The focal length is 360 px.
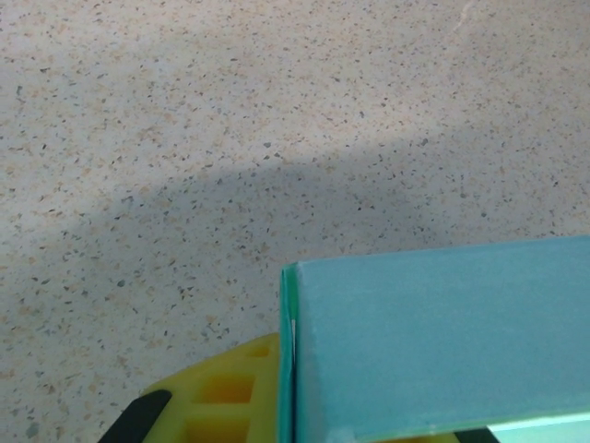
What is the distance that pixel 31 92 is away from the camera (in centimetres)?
19.7

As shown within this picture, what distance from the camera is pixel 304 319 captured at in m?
0.063

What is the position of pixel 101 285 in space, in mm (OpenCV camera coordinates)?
(-89, 30, 165)

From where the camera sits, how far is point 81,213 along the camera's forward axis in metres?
0.176

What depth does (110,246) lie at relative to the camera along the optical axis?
17.2 cm

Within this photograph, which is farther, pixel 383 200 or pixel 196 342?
pixel 383 200

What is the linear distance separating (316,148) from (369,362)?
18.0 centimetres

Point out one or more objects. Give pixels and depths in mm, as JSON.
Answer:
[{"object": "card", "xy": [442, 341], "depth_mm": 58}]

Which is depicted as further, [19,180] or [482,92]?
[482,92]

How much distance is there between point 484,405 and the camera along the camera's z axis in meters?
0.049

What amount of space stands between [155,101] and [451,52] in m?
0.235

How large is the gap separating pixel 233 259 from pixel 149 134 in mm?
88

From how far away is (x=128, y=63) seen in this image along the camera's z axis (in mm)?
219

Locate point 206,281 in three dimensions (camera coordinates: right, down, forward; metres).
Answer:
(-0.043, 0.030, 0.176)

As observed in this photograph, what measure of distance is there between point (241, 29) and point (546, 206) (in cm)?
24.4

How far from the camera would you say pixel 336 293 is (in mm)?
68

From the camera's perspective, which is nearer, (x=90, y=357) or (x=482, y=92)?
(x=90, y=357)

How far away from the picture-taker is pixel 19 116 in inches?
7.46
